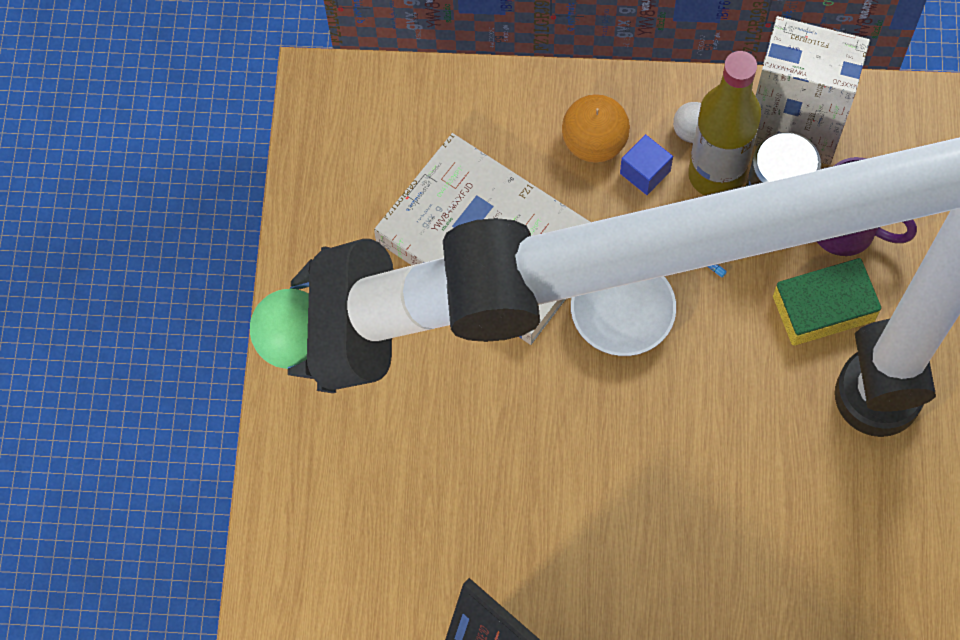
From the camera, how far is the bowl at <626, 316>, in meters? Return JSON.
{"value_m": 1.90}
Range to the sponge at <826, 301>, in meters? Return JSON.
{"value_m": 1.86}
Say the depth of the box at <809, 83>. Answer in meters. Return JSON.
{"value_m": 1.82}
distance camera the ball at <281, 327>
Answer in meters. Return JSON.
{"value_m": 1.52}
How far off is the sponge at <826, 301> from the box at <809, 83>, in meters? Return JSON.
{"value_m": 0.22}
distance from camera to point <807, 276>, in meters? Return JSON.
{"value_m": 1.87}
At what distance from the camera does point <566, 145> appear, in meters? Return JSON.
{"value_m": 1.94}
